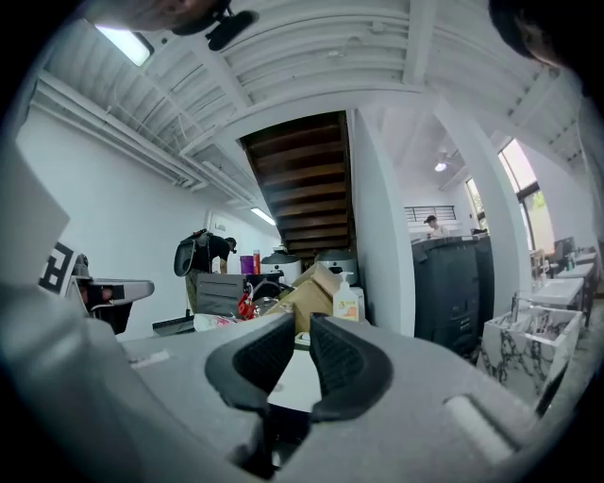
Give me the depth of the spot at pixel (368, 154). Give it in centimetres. 114.3
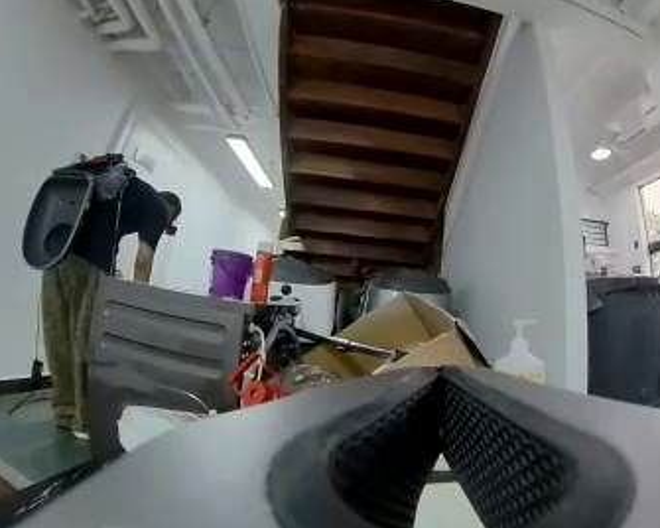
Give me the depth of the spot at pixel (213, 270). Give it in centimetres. 121.4
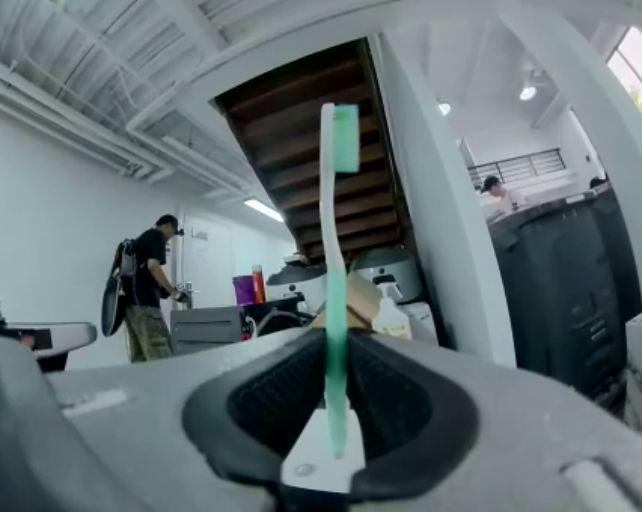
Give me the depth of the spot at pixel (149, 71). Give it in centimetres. 123.4
